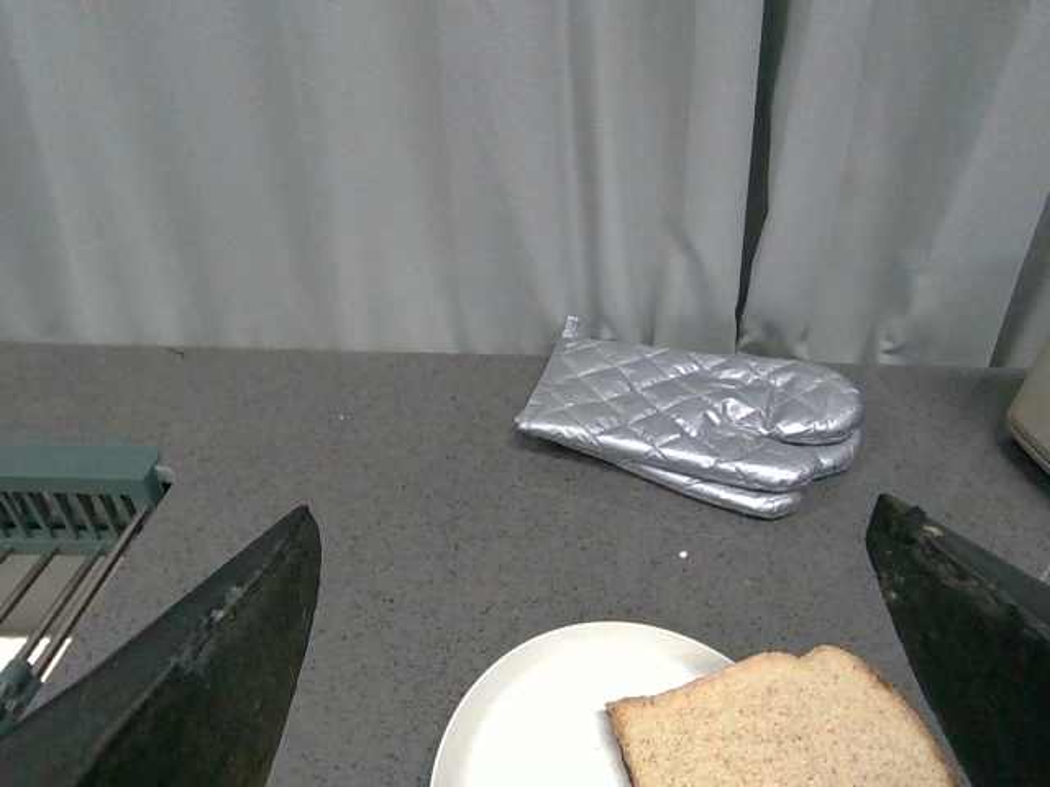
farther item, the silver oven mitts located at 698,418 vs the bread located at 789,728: silver oven mitts
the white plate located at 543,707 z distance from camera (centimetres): 35
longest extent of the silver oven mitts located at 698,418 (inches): 10
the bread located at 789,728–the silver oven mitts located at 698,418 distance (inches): 10
